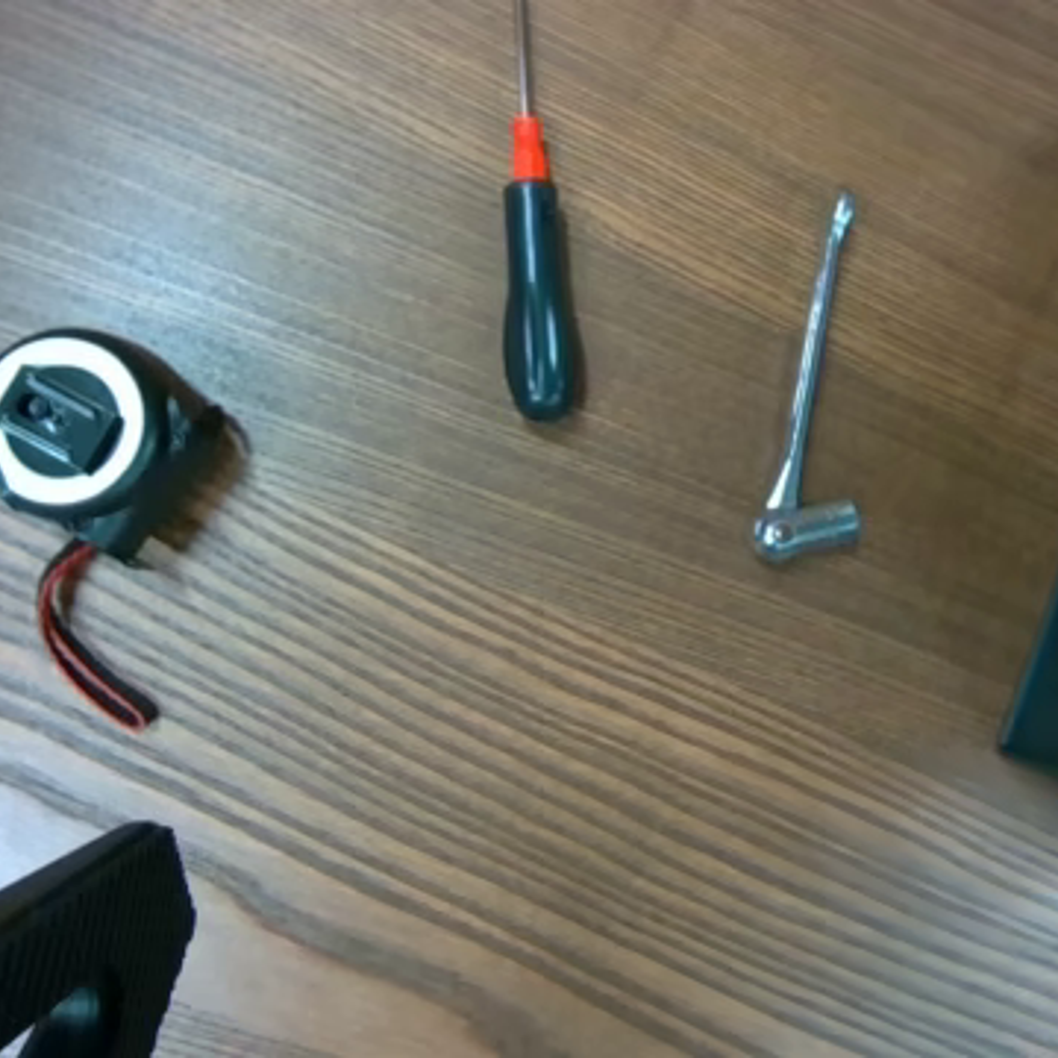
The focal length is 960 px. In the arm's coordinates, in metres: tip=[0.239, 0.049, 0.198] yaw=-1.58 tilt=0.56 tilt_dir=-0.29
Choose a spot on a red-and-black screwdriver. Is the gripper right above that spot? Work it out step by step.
Red-and-black screwdriver: at (542, 333)
Where the gripper would land: (520, 688)
Gap right in the picture ≈ 0.004 m
Gap up in the picture ≈ 0.110 m
Picture right, in the arm's axes = (cos(yaw), sin(yaw)) = (cos(-1.58), sin(-1.58)) = (-0.009, -1.000)
Picture up, in the arm's axes = (-sin(yaw), cos(yaw)) = (1.000, -0.009)
Move = gap right × picture right + gap up × picture up = 0.004 × (-0.009, -1.000) + 0.110 × (1.000, -0.009) = (0.110, -0.005) m
Goal = tip + move = (0.239, 0.049) + (0.110, -0.005) = (0.349, 0.044) m
Distance to move = √(0.110² + (-0.005)²) = 0.110 m
Lined up (within 0.02 m)? 0.110 ≥ 0.02, so no
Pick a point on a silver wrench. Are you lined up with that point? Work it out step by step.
Silver wrench: at (797, 530)
Where the gripper would land: (520, 688)
Gap right in the picture ≈ 0.089 m
Gap up in the picture ≈ 0.051 m
Picture right, in the arm's axes = (cos(yaw), sin(yaw)) = (cos(-1.58), sin(-1.58)) = (-0.009, -1.000)
Picture up, in the arm's axes = (-sin(yaw), cos(yaw)) = (1.000, -0.009)
Move = gap right × picture right + gap up × picture up = 0.089 × (-0.009, -1.000) + 0.051 × (1.000, -0.009) = (0.050, -0.089) m
Goal = tip + move = (0.239, 0.049) + (0.050, -0.089) = (0.289, -0.040) m
Distance to move = √(0.050² + (-0.089)²) = 0.102 m
Lined up (within 0.02 m)? 0.102 ≥ 0.02, so no
